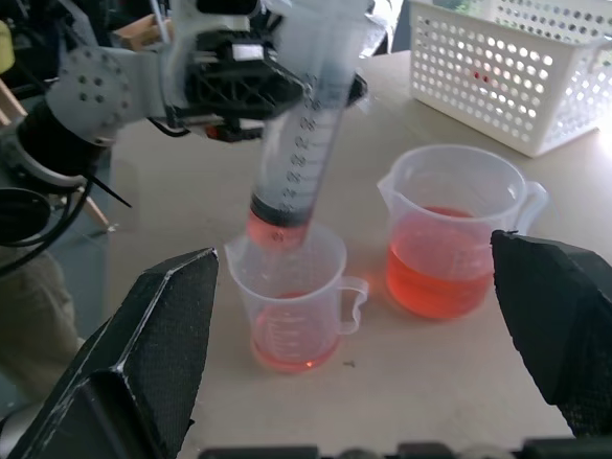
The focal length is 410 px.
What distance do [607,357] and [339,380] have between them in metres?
0.25

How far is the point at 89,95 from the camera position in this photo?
290mm

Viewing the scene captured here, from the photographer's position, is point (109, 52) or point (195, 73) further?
point (109, 52)

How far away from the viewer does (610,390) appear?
0.201 feet

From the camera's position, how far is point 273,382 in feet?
0.96

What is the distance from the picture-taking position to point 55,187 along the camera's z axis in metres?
0.34

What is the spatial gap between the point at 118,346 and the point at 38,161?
0.33m

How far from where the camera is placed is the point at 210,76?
21.3 centimetres

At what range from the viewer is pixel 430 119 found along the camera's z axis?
581 mm

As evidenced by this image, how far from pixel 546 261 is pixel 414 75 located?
583 mm

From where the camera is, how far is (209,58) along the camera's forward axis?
0.23 m

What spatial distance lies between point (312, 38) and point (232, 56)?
5.7 cm

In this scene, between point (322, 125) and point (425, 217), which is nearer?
point (322, 125)

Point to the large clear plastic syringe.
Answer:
[297, 140]

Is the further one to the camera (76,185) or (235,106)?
(76,185)

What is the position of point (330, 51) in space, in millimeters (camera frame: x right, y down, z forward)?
(11, -81, 186)

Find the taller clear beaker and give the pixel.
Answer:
(455, 239)

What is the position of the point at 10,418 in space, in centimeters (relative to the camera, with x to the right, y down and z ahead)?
(-27.4, 17.6, 37.6)

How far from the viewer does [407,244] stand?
11.62 inches
